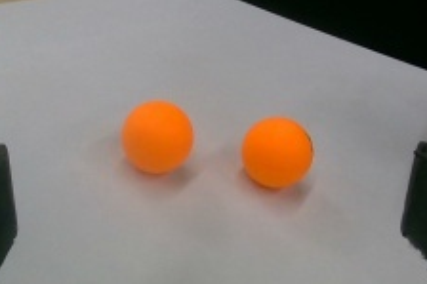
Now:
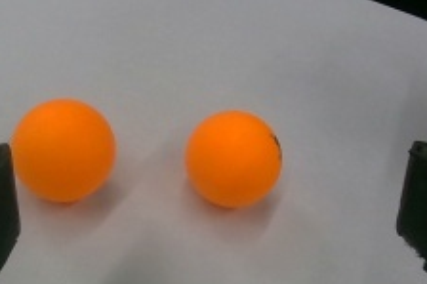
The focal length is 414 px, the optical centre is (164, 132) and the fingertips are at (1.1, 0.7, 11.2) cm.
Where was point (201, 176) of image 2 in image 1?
[252, 163]
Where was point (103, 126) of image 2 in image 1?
[186, 122]
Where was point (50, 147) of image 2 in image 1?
[151, 131]
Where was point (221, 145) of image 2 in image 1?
[269, 137]
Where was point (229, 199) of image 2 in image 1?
[273, 181]
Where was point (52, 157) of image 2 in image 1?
[152, 137]
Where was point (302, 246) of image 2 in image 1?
[329, 221]
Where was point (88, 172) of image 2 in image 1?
[174, 153]
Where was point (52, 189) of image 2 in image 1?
[147, 163]
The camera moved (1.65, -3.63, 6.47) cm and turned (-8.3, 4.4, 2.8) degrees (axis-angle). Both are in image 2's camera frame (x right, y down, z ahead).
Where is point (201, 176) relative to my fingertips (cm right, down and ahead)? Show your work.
Match in image 1: (252, 163)
Lens distortion: small
With the camera's turn undone = (252, 163) rotated by (8.3, -4.4, -2.8) degrees = (219, 99)
Disparity in y = 99 − 176 = -77 px
Pixels from centre = 99 − 132 = -33 px
Depth = (focal length × move down − pixels from centre × move ahead) / disparity = (414 × (-3.63) − (-33) × 6.47) / (-77) = (-1502.82 − (-213.51)) / (-77) = -1289.31 / (-77) = 16.7 cm
Right of the camera = (x − centre x) × depth / focal length = (201 − 164) × 16.7 / 414 = 1.5 cm
Down from the camera = (y − centre y) × depth / focal length = (176 − 132) × 16.7 / 414 = 1.8 cm
Offset = (right, down, depth) − fingertips = (1.5, 1.8, 16.7) − (1.1, 0.7, 11.2) = (0.4, 1.1, 5.5) cm
Between the fingers? no
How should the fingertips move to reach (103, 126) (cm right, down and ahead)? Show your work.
Match in image 1: (186, 122)
Lens distortion: small
With the camera's turn undone = (186, 122) rotated by (8.3, -4.4, -2.8) degrees = (152, 61)
Disparity in y = 61 − 126 = -65 px
Pixels from centre = 61 − 132 = -71 px
Depth = (focal length × move down − pixels from centre × move ahead) / disparity = (414 × (-3.63) − (-71) × 6.47) / (-65) = (-1502.82 − (-459.37)) / (-65) = -1043.45 / (-65) = 16.1 cm
Right of the camera = (x − centre x) × depth / focal length = (103 − 164) × 16.1 / 414 = -2.4 cm
Down from the camera = (y − centre y) × depth / focal length = (126 − 132) × 16.1 / 414 = -0.2 cm
Offset = (right, down, depth) − fingertips = (-2.4, -0.2, 16.1) − (1.1, 0.7, 11.2) = (-3.5, -0.9, 4.9) cm
Between the fingers? no
